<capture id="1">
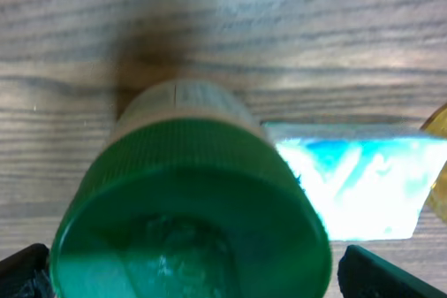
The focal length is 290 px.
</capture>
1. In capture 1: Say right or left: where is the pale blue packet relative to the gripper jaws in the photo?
Right.
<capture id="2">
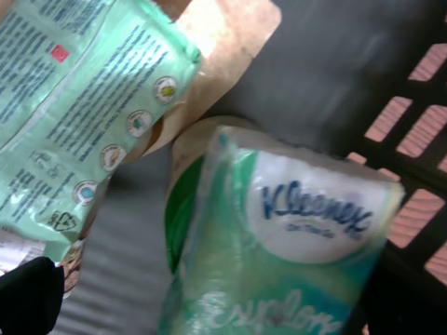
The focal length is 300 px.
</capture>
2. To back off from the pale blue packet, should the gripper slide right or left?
Right.
